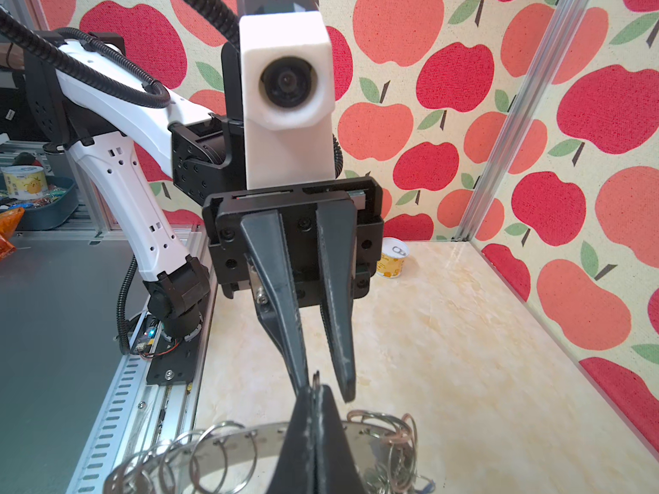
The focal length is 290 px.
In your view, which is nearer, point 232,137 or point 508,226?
point 232,137

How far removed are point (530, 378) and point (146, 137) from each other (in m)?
0.702

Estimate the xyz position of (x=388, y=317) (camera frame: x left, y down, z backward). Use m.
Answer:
(-0.123, 0.138, -0.624)

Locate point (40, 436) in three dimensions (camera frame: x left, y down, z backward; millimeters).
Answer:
(390, 238, -376)

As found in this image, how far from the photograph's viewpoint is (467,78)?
671mm

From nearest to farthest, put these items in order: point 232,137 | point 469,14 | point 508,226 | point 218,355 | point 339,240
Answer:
point 339,240
point 232,137
point 218,355
point 469,14
point 508,226

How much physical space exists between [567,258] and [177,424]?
0.803 meters

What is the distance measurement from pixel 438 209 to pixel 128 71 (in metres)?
0.805

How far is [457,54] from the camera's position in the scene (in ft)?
2.088

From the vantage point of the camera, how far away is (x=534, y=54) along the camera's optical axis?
67.0 centimetres

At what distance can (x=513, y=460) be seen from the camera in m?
0.454

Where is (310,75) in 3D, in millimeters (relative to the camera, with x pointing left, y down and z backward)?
(7, -61, -107)

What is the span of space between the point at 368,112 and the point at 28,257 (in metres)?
0.815

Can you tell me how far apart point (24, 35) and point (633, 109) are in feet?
2.684

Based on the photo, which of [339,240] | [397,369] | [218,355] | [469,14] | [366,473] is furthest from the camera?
[469,14]

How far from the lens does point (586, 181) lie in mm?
618

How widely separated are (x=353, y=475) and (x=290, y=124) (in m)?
0.111

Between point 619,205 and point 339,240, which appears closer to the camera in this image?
point 339,240

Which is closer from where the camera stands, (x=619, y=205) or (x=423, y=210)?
(x=619, y=205)

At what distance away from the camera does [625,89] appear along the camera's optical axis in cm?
55.1

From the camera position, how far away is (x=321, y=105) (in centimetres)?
11.7

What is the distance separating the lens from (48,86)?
0.286 meters

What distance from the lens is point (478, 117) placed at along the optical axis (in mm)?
734
